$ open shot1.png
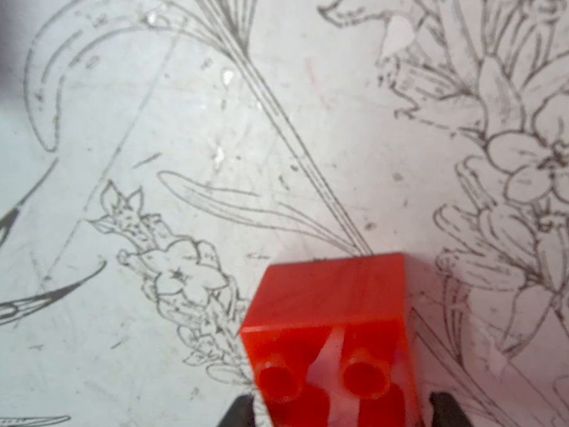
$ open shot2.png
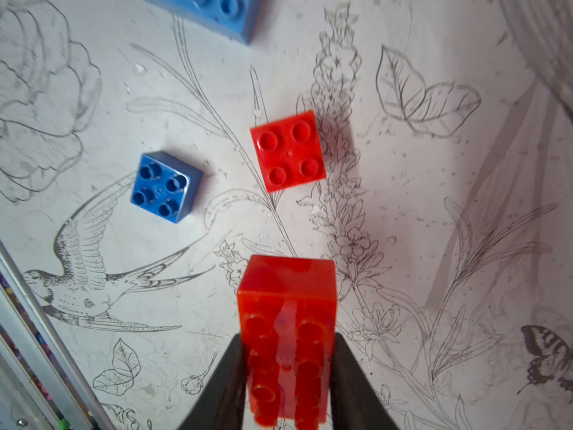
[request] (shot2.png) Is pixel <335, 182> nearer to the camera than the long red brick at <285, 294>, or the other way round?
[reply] The long red brick at <285, 294> is in front.
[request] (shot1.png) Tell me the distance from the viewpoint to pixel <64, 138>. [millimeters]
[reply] Looks like 98 mm.
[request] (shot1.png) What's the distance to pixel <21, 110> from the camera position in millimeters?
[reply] Maybe 97 mm.
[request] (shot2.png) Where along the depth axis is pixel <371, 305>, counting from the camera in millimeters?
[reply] It's about 187 mm away.
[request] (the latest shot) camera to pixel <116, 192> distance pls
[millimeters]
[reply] Roughly 169 mm from the viewpoint.
